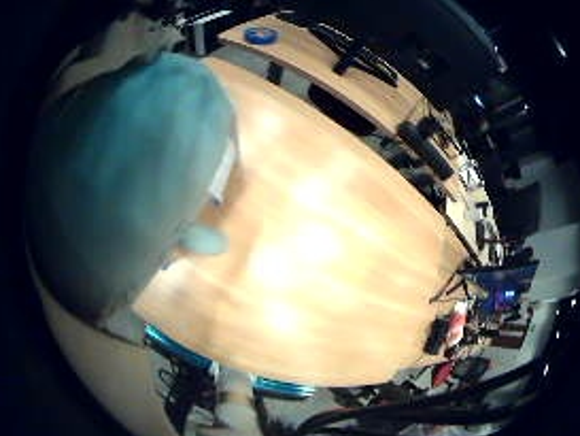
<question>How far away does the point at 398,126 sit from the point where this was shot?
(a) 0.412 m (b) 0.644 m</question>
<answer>a</answer>
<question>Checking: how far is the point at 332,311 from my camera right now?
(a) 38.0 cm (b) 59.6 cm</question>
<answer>a</answer>
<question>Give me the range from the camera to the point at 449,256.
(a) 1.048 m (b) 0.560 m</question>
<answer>b</answer>
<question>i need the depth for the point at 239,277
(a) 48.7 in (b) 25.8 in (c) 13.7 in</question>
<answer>c</answer>
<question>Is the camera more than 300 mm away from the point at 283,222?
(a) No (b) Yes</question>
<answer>b</answer>
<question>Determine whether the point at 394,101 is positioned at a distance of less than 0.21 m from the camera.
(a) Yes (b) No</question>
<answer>b</answer>
